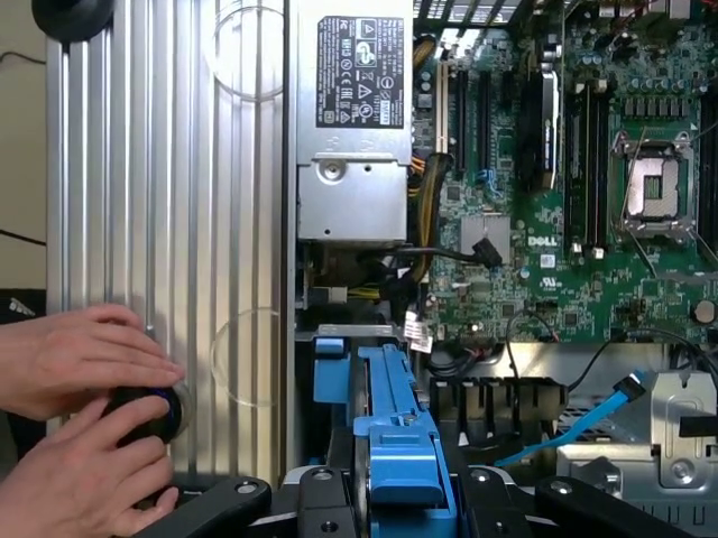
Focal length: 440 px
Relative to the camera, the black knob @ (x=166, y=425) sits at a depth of 39 centimeters.
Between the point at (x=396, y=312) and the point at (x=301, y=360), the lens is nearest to the point at (x=301, y=360).
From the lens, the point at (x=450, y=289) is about 40 centimeters away.
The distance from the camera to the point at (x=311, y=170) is 25 centimeters.
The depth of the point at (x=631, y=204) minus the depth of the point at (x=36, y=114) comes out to -88 centimeters.
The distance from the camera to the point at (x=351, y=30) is 25 centimeters.
